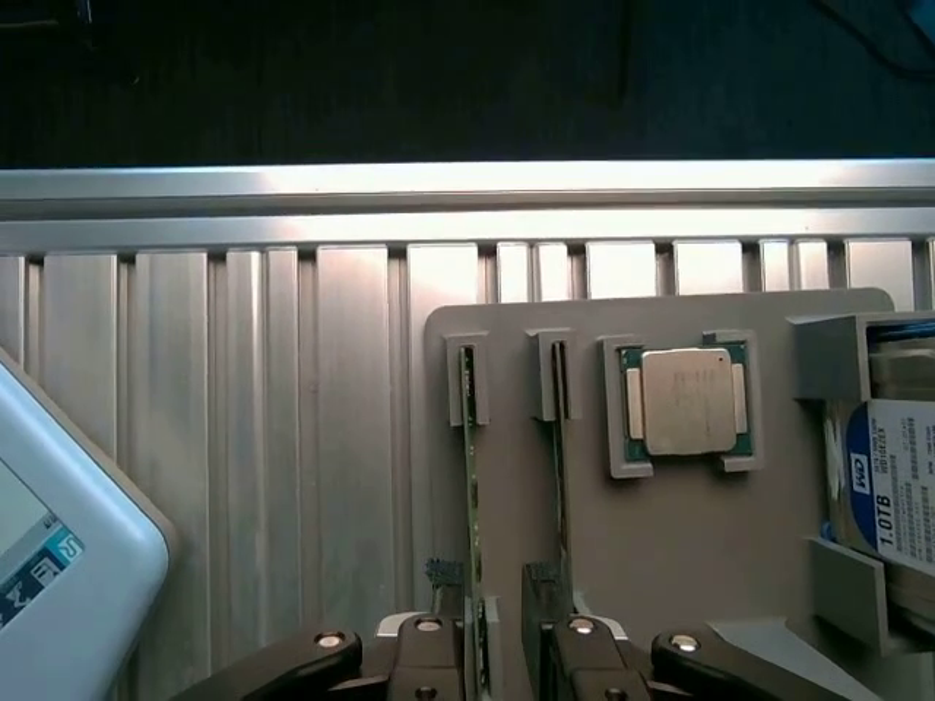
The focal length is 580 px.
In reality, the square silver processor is 38 mm wide.
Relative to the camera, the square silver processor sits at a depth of 234 mm.
